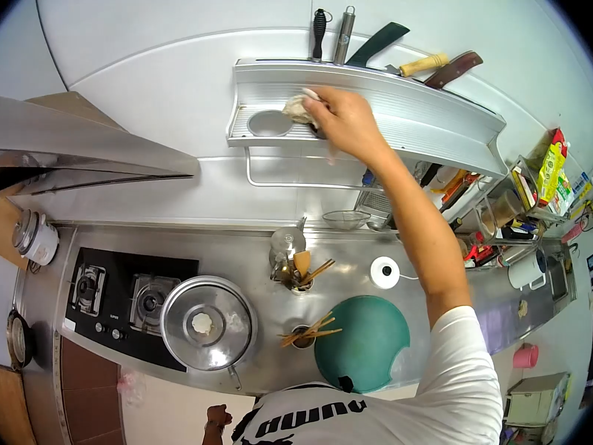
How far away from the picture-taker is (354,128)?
262 mm

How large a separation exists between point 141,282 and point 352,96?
0.890 meters

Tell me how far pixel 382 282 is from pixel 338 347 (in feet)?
0.960

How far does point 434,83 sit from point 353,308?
0.709m

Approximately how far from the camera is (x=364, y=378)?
23.09 inches

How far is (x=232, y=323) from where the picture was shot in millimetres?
527

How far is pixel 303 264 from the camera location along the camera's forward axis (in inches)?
25.87

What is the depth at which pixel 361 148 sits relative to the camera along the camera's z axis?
10.33 inches

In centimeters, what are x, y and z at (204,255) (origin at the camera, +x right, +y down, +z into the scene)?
(-34.2, 12.0, 79.4)

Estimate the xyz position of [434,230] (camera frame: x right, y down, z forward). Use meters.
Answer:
(0.186, 0.010, 0.267)

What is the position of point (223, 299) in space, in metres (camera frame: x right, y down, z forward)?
(-0.211, 0.222, 0.611)

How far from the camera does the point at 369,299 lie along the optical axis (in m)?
0.760

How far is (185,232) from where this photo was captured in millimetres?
753

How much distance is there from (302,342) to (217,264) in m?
0.418

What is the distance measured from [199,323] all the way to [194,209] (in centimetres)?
35.3

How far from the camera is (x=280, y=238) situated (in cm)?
65.6

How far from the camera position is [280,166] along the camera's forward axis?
21.33 inches
